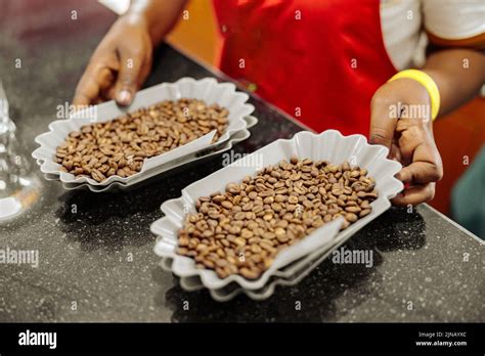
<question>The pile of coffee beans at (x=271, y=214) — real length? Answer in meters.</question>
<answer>0.182 m</answer>
